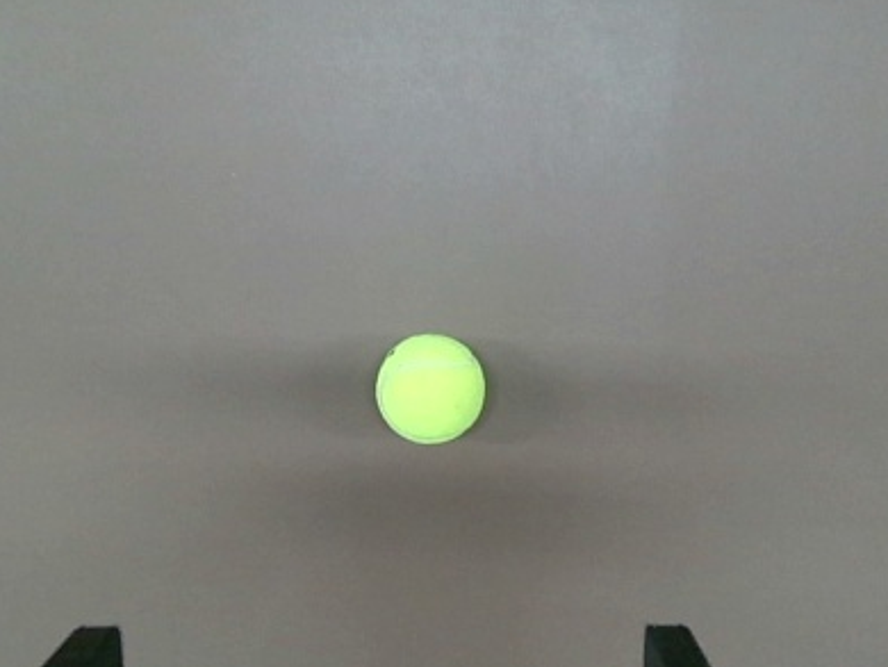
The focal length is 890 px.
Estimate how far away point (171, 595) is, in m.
0.596
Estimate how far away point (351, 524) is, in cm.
58.3
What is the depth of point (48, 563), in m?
0.596
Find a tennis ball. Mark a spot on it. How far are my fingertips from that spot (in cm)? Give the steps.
Where the fingertips would meet: at (386, 643), depth ~ 16.4 cm
Tennis ball: at (431, 381), depth ~ 45.4 cm
Ahead = object depth - fingertip depth = 45.4 - 16.4 = 29.0 cm
Right of the fingertips ~ 0.5 cm
Down from the fingertips ~ -2.6 cm
Distance = sqrt(ahead**2 + right**2 + down**2) = sqrt(29.0**2 + 0.5**2 + (-2.6)**2) = 29.1 cm
